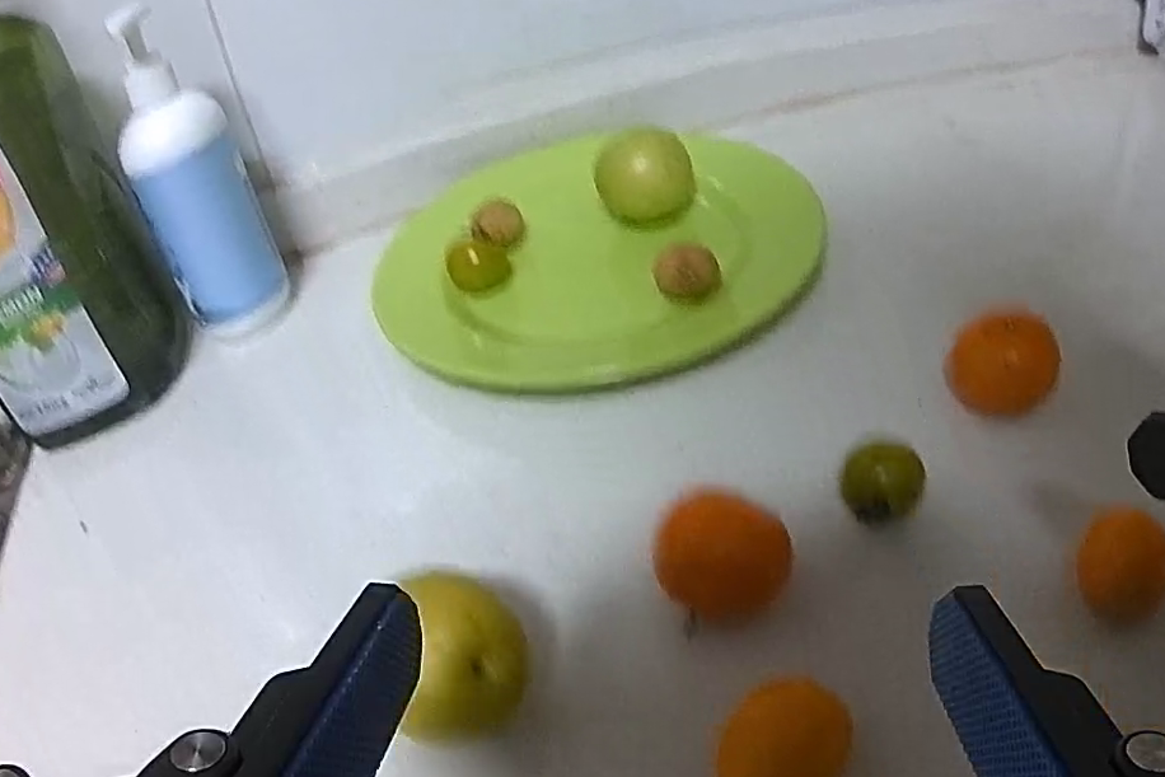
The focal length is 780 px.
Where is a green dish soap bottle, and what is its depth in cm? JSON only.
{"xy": [10, 237], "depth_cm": 25.2}
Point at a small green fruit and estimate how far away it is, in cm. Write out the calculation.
Location: (882, 481)
Opposite edges: (838, 481), (925, 481)
Size in pixels = 925 − 838 = 87 px
True size ≈ 2.8 cm
Distance from the camera = focal length × true size / size in pixels = 780 × 2.8 / 87 = 25.1 cm
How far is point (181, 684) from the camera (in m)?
0.222
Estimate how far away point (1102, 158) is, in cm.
42.5
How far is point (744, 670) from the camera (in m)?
0.214
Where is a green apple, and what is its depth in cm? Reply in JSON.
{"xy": [642, 176], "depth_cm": 36.8}
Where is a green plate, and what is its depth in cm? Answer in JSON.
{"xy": [557, 338], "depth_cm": 33.1}
